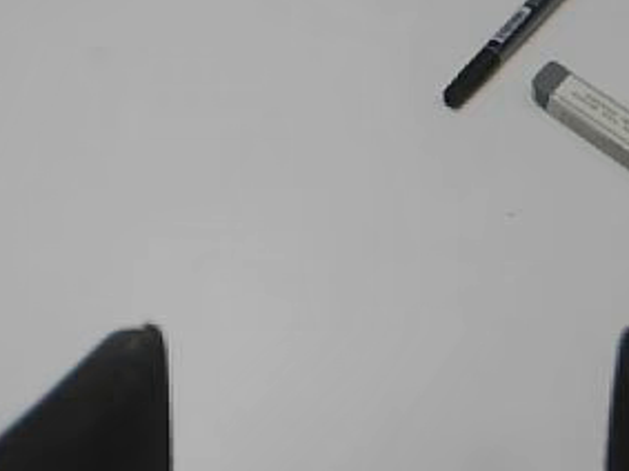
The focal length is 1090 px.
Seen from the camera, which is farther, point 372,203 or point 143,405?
point 372,203

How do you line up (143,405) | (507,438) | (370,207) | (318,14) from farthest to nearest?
(318,14), (370,207), (507,438), (143,405)

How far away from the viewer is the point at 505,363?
14.25 inches

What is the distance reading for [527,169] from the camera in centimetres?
39.7

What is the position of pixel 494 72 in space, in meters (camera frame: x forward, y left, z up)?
(0.417, -0.070, 0.063)

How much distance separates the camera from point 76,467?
92mm

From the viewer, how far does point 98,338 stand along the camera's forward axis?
0.367 m

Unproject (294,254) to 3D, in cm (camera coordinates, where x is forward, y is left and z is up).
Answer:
(38.1, 0.7, -0.6)

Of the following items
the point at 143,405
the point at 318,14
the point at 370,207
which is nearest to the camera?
the point at 143,405

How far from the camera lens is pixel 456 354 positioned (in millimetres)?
363

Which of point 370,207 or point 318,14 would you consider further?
point 318,14

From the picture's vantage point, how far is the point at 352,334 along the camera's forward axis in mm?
367

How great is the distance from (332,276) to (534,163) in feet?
0.287

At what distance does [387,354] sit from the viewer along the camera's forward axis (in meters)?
0.363

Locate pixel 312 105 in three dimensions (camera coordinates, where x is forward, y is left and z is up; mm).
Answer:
(411, 1, 49)

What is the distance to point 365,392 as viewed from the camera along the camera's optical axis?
35.7 cm

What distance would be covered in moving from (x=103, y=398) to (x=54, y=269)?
285mm

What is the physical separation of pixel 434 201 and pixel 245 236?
0.068 m

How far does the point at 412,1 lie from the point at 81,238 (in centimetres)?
16.1

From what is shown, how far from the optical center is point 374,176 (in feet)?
1.297

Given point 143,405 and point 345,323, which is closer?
point 143,405

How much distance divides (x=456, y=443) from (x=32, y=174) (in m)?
0.175

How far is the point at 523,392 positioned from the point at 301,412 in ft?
0.235
